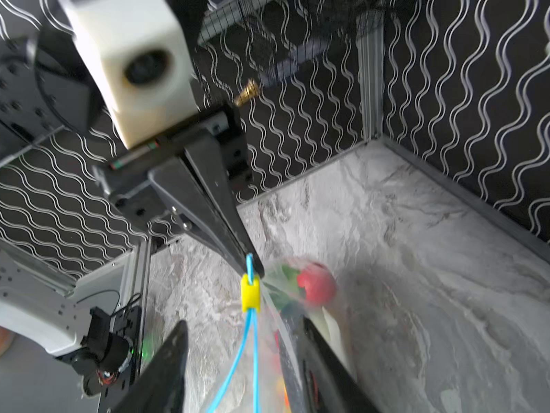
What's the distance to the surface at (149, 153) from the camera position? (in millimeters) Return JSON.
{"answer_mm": 130}
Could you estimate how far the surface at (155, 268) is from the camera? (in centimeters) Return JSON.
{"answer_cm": 60}
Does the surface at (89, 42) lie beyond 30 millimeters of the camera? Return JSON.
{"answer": true}
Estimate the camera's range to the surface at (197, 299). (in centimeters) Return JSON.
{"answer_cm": 51}
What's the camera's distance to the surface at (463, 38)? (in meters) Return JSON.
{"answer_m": 0.40}
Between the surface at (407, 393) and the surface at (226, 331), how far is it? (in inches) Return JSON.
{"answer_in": 11}
